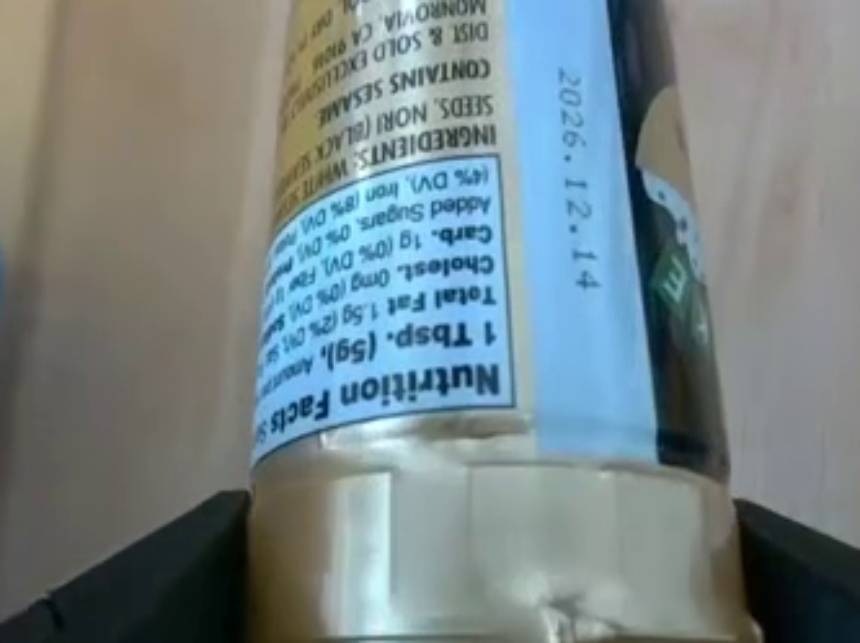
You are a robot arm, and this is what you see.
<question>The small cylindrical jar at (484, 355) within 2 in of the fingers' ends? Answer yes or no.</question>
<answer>Yes</answer>
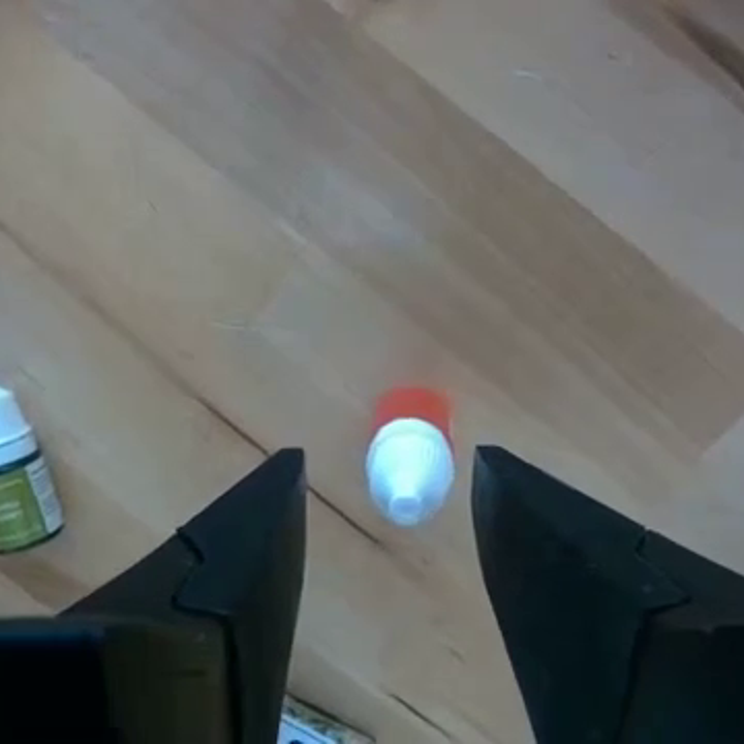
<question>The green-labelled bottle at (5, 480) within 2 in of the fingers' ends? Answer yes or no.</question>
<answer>No</answer>
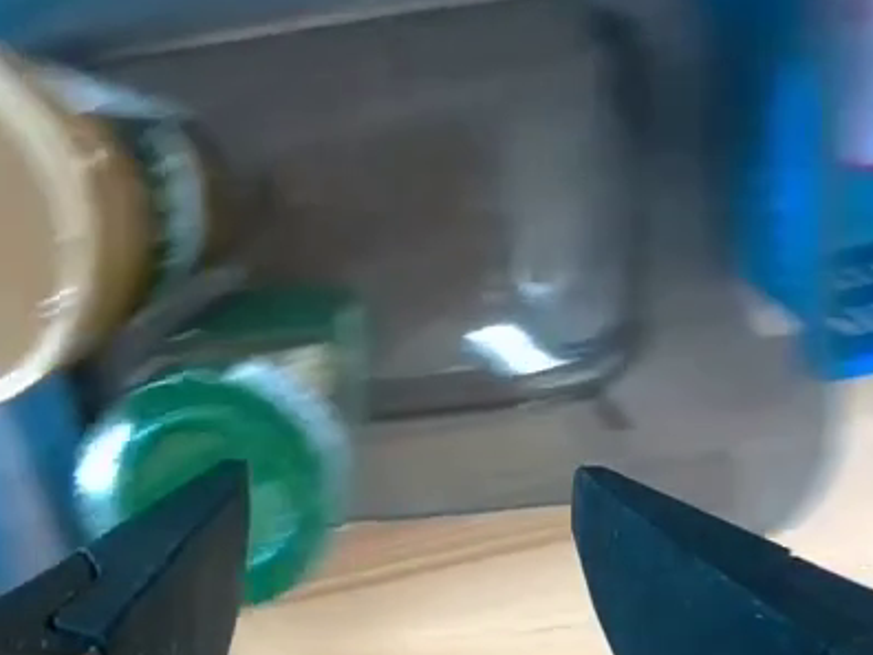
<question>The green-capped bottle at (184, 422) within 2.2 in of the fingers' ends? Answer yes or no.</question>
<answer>Yes</answer>
